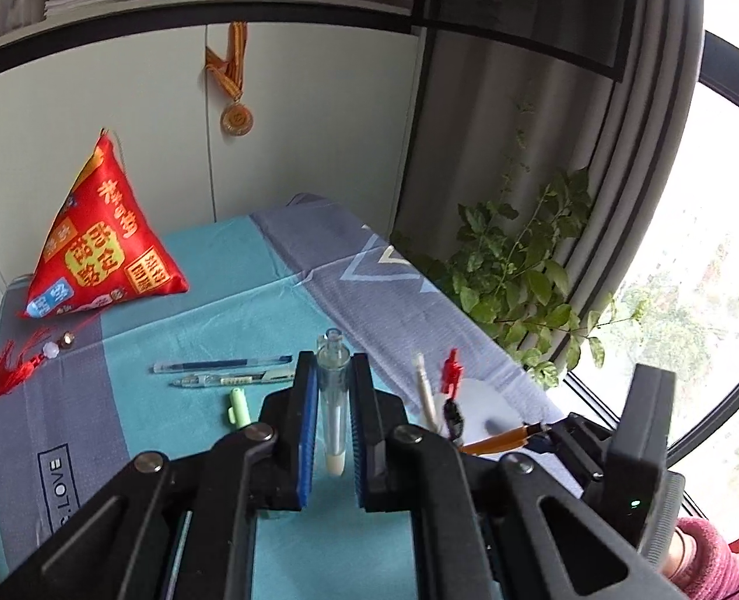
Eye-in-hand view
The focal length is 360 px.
| farther target (the point at column 203, row 82, the point at column 63, row 437) | point at column 203, row 82 |
| viewer distance to the point at column 533, row 470 (cm) | 6.6 |
| the point at column 409, row 393 distance from viewpoint (cm) | 34.3 |
| 3D dist the point at column 409, row 393 to the point at column 80, row 195 (cm) | 39.9 |
| the point at column 531, row 501 distance to camera (cm) | 5.8 |
| camera range to the point at column 445, row 73 (cm) | 78.4 |
| the point at column 445, row 73 to the point at column 203, row 82 straight line (cm) | 60.7 |
| the point at column 80, row 195 observed depth (cm) | 27.1 |
